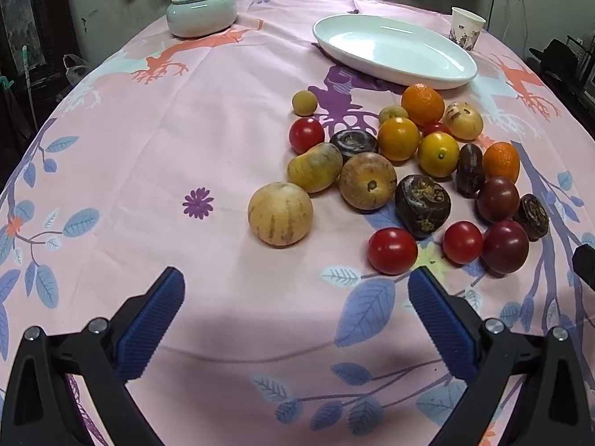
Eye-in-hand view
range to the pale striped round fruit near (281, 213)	6.3 in
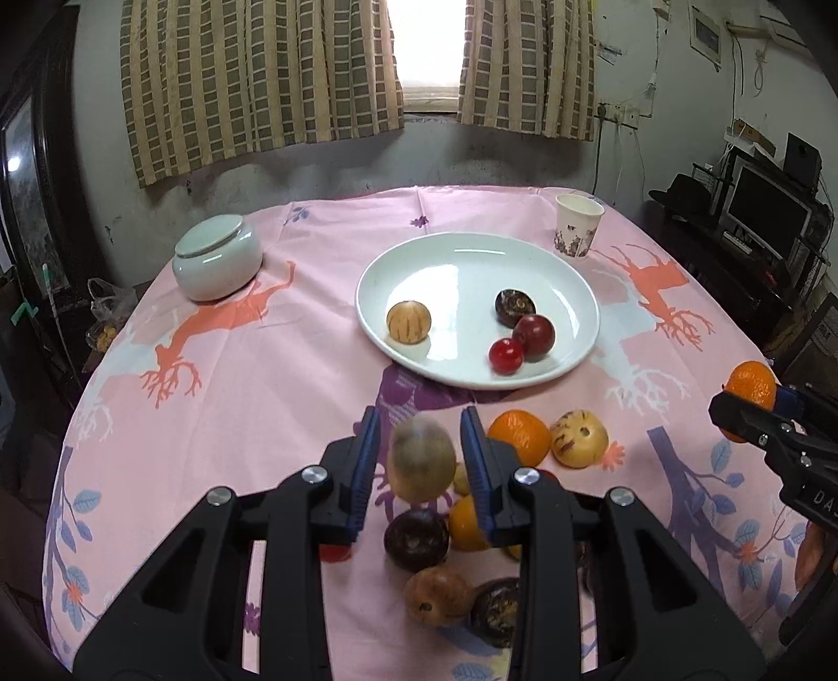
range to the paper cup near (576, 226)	14.9 in
